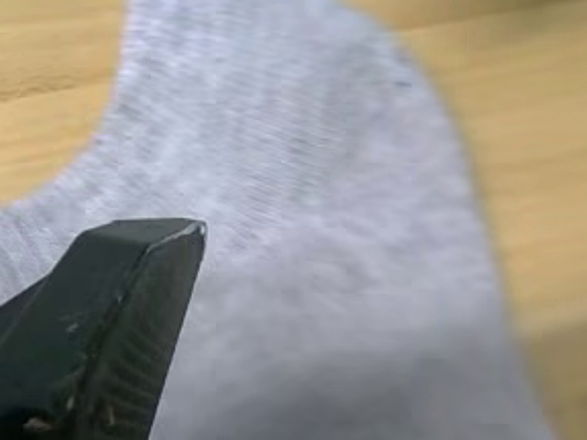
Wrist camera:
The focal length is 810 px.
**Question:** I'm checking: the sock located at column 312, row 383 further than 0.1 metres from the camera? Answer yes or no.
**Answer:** Yes

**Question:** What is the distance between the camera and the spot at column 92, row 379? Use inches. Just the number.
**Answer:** 2.7

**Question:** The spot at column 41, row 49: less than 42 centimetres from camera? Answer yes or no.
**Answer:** Yes

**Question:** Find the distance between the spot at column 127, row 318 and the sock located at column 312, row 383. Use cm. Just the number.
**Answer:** 6.2

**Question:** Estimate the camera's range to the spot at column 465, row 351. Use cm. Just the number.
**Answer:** 13.5

